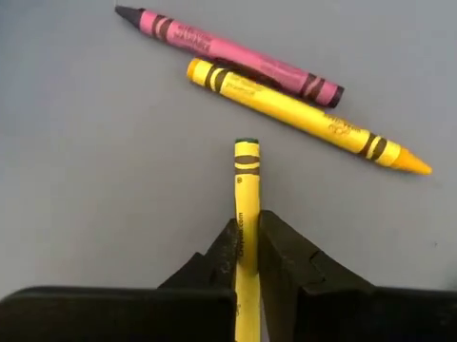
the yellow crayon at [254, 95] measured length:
90 millimeters
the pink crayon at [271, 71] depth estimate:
108 millimeters
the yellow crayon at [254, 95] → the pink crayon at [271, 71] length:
11 millimeters
